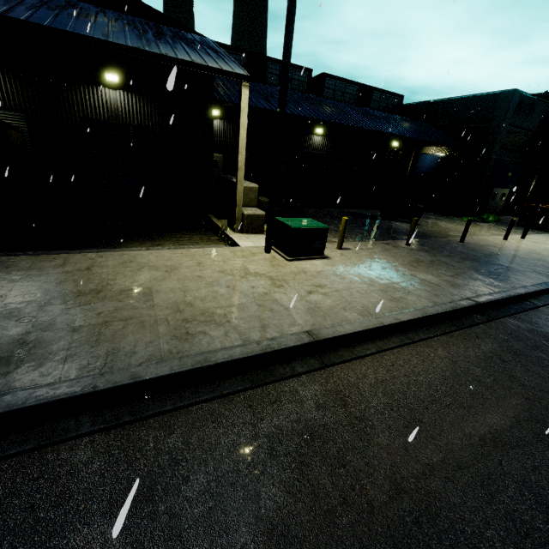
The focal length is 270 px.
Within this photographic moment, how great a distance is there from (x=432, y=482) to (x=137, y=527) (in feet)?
10.1

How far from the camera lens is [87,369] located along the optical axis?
376cm

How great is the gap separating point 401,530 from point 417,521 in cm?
21

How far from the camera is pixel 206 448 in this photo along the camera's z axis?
10.5ft

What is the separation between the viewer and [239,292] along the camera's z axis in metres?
6.32

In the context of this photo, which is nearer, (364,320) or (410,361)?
(410,361)

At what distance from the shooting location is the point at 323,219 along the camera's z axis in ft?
53.8

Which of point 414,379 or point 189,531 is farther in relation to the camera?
point 414,379

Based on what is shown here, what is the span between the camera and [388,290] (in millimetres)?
7281

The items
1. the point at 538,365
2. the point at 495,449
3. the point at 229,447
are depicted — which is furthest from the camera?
the point at 538,365

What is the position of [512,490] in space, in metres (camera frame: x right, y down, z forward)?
(2.70, 2.45, 3.12)

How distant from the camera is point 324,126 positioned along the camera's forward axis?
24.4 m

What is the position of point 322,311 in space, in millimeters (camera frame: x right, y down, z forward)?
(1037, 798, 5871)

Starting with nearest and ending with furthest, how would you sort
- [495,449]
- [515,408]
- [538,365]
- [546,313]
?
[495,449], [515,408], [538,365], [546,313]

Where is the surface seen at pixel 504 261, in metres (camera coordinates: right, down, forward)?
(9.43, -0.54, 11.24)

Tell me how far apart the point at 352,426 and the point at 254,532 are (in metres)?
1.71

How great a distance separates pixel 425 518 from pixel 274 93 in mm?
22865

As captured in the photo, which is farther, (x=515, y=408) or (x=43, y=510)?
(x=515, y=408)

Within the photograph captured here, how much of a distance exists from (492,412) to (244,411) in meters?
3.74

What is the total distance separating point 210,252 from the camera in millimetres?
8555

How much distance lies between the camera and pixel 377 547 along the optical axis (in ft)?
8.25

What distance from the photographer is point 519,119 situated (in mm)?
24156

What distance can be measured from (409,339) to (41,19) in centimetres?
1254
